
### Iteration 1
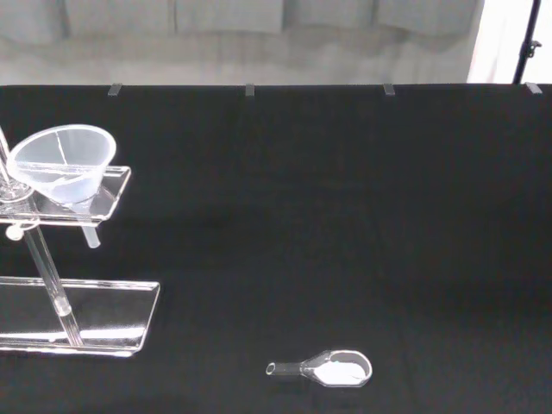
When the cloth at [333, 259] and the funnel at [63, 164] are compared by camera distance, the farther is the cloth.
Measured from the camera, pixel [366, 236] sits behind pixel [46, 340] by 13.0 centimetres.
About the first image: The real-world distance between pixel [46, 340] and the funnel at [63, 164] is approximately 21.2 centimetres.

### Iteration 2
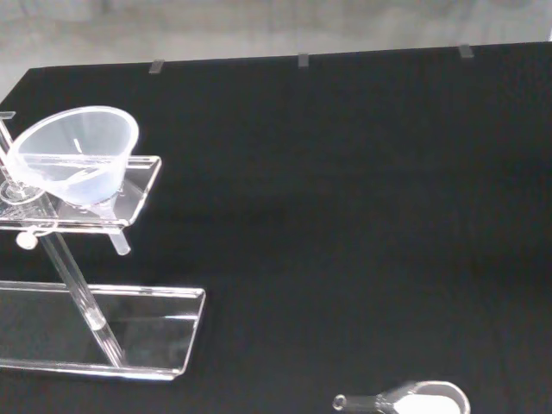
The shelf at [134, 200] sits 37.7 centimetres from the camera.
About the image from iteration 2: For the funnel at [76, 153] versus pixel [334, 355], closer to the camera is the funnel at [76, 153].
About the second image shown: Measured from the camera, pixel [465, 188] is 63.5 centimetres away.
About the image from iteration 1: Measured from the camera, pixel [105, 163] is 44.8 centimetres away.
